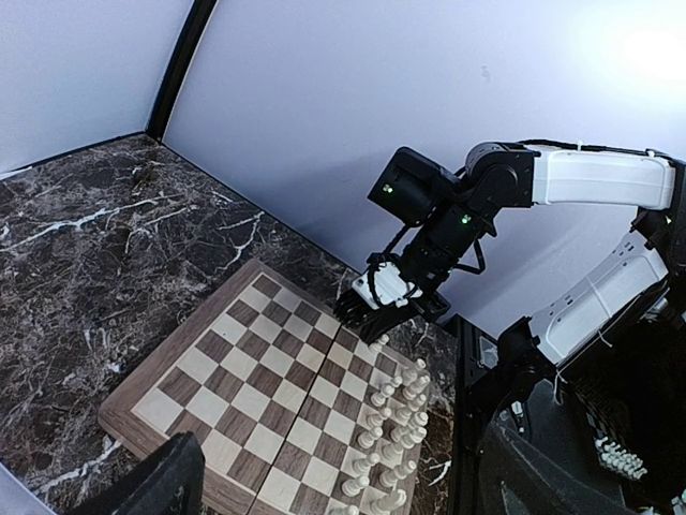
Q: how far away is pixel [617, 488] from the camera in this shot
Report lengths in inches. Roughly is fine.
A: 19 in.
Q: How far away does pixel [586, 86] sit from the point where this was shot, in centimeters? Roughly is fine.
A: Pixel [586, 86] sits about 45 cm away.
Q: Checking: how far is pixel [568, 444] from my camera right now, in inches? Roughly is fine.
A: Maybe 21 in.
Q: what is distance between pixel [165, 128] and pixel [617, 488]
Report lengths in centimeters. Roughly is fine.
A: About 121 cm, straight-line.
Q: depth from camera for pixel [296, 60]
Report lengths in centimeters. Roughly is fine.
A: About 57 cm from the camera.
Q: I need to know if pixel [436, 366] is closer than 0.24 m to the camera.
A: no
